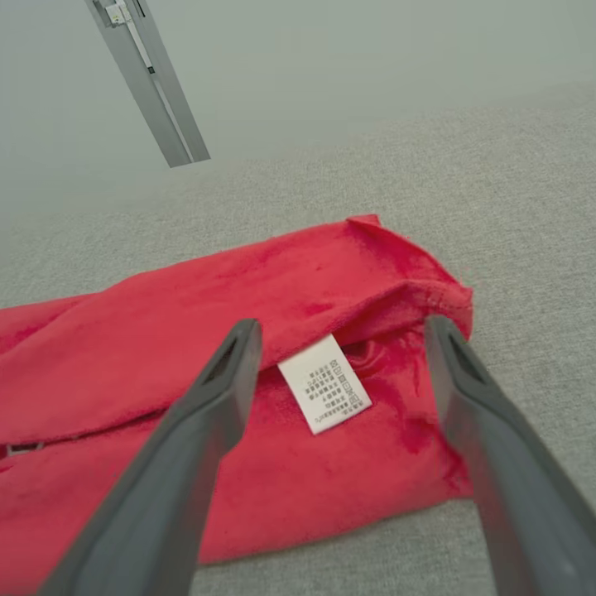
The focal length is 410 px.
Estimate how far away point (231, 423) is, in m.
0.085
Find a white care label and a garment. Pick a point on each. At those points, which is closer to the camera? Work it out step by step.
White care label: pixel (318, 373), depth ≈ 16.0 cm
Garment: pixel (2, 404), depth ≈ 19.3 cm
Compare the depths: 16.0 < 19.3
Closer to the camera: white care label
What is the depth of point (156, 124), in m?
0.681
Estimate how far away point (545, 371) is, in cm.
16.9
